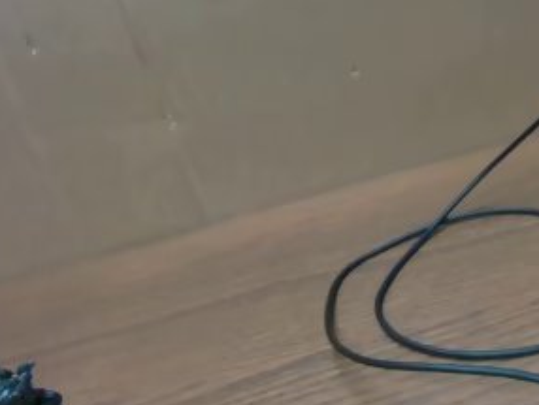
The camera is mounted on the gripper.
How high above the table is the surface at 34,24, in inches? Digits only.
9.5

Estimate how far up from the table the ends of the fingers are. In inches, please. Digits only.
7.6

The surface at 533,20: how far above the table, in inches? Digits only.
4.5

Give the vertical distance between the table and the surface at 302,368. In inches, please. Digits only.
0.0

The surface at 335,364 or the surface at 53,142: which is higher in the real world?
surface at 53,142

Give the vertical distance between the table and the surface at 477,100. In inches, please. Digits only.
2.0

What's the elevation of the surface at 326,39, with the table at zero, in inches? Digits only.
6.0

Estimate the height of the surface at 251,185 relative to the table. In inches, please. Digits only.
1.1

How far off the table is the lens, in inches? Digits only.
10.2

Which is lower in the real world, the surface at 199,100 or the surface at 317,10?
surface at 199,100

